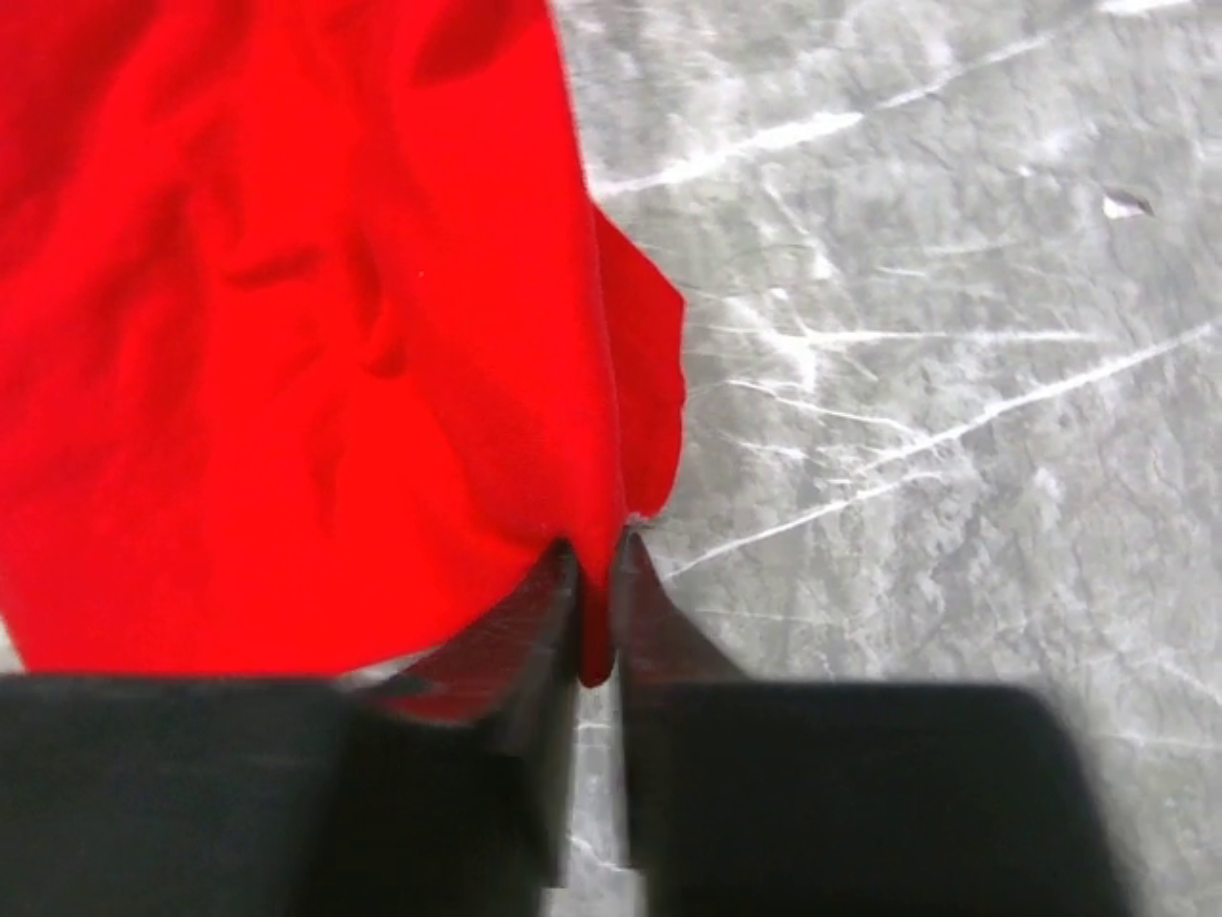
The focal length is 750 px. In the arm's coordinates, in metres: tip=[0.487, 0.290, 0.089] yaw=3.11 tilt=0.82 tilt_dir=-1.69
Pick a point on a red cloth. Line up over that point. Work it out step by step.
Red cloth: pixel (337, 352)
Spot straight below the gripper: (589, 503)
Offset right in the picture: about -0.071 m
Offset up in the picture: about 0.044 m
Picture right, in the arm's axes = (cos(yaw), sin(yaw)) = (cos(3.11), sin(3.11)) = (-1.000, 0.032)
Picture up, in the arm's axes = (-sin(yaw), cos(yaw)) = (-0.032, -1.000)
Move = offset right * picture right + offset up * picture up = -0.071 * (-1.000, 0.032) + 0.044 * (-0.032, -1.000) = (0.070, -0.046) m
Goal = tip + move = (0.487, 0.290) + (0.070, -0.046) = (0.557, 0.244) m
Length of the move = sqrt(0.070^2 + (-0.046)^2) = 0.084 m
Lined up already (within 0.02 m)? 0.084 >= 0.02, so no
